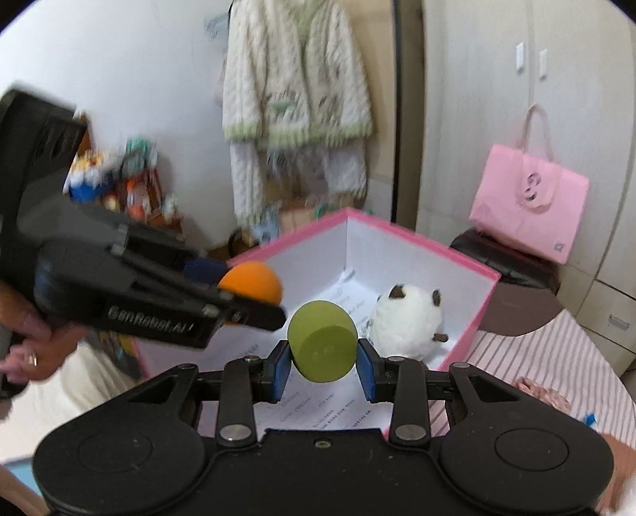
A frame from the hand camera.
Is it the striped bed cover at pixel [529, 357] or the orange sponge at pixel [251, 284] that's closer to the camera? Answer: orange sponge
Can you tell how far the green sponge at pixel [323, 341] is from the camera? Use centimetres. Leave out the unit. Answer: 13.1
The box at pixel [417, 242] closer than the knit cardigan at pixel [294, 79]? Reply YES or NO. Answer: YES.
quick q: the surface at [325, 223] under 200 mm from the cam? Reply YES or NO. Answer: NO.
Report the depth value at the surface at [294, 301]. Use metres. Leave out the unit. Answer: 0.369
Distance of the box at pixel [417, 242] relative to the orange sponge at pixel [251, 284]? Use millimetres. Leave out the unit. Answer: 200
